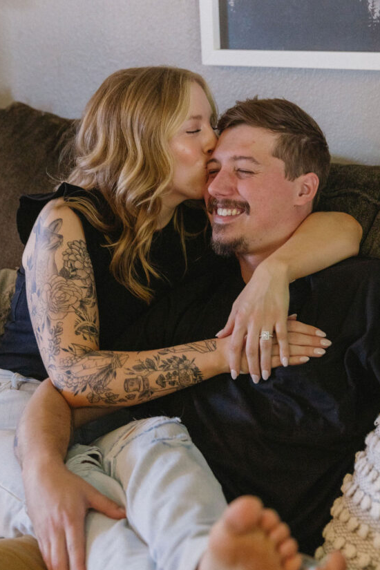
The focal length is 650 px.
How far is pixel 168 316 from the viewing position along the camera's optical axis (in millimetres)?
1573

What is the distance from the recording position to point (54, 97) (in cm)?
245

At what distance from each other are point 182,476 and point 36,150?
1.26m

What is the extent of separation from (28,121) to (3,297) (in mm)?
668

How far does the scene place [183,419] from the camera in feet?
4.62

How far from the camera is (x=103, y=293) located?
1528mm

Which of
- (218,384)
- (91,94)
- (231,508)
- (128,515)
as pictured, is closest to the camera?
(231,508)

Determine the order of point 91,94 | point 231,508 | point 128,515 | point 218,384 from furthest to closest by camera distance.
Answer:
point 91,94, point 218,384, point 128,515, point 231,508

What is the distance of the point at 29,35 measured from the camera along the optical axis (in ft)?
8.01

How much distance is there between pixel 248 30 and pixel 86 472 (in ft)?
4.36

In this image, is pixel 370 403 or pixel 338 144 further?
pixel 338 144

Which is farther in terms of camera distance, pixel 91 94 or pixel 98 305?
pixel 91 94

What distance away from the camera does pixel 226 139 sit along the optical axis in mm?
1570

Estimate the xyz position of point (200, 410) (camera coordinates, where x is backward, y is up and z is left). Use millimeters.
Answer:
(-1382, -267, -21)

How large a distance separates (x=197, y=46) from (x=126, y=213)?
0.78 metres

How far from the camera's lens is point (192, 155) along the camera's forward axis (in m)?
1.56

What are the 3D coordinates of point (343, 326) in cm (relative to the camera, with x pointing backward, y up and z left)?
(-134, -8, -31)

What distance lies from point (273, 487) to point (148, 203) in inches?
28.5

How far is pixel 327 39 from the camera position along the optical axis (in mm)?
1783

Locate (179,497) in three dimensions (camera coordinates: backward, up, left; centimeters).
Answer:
(-109, -36, 2)

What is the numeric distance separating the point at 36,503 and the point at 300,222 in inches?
34.8

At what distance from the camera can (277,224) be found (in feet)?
5.11
